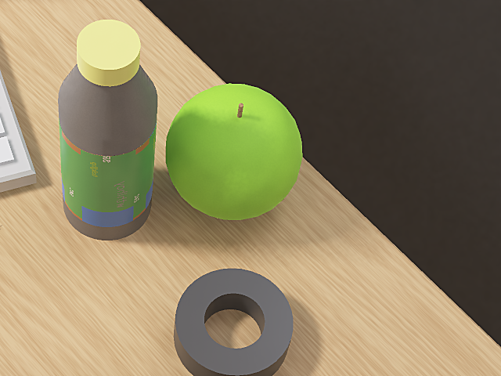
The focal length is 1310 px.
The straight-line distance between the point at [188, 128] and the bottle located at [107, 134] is 6.9 centimeters.
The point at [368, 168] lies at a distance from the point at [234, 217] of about 74.3 centimeters.
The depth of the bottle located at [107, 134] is 64.1 centimeters.
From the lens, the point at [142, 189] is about 69.9 centimeters away.
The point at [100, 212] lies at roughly 70.2 centimeters from the camera.
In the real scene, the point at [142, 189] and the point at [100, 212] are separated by 2.6 centimeters, point to point.
